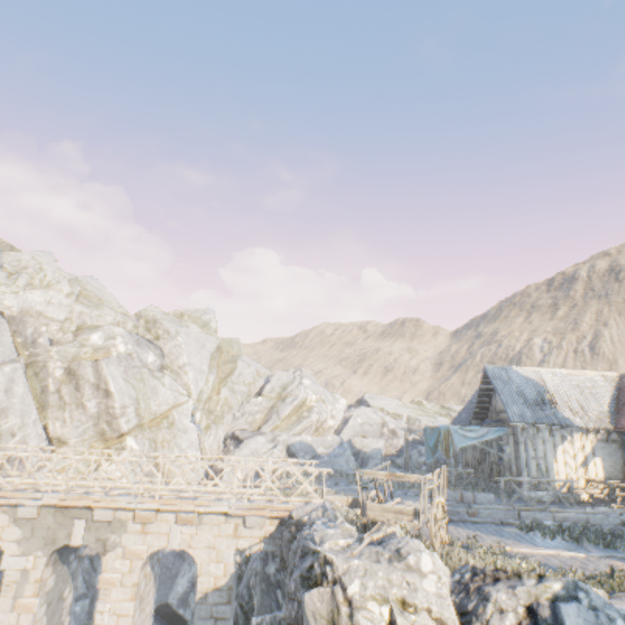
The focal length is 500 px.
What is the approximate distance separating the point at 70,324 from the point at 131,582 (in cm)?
2336

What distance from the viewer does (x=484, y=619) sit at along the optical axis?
8623 millimetres

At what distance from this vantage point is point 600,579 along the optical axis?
1008 centimetres

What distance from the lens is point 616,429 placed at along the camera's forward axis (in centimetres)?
2592

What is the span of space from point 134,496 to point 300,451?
62.0ft

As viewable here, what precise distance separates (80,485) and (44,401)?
47.8ft

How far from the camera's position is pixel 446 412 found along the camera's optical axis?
51922 mm

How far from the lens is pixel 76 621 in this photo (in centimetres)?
2590

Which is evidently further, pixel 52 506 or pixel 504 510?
pixel 504 510

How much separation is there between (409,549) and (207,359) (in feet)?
108

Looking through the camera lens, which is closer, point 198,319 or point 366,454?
point 366,454

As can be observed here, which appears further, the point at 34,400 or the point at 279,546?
the point at 34,400

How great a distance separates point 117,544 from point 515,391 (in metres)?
20.1

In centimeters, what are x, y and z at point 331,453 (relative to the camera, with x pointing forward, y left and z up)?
(3542, -125, -923)

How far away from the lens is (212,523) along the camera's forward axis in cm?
1753

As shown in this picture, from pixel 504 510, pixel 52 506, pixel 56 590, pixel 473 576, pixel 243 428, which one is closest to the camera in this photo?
pixel 473 576

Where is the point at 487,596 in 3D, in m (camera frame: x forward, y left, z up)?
(8.94, -2.84, -4.55)

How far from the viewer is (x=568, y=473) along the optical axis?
25715 mm

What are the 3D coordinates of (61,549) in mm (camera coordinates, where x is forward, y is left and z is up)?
(17958, 8529, -7848)

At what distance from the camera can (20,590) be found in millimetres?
16653

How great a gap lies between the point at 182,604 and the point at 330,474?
33.0 ft

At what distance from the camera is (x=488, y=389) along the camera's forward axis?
29.3m

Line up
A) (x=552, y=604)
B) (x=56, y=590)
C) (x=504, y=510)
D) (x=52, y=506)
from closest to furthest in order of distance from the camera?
(x=552, y=604) < (x=52, y=506) < (x=56, y=590) < (x=504, y=510)
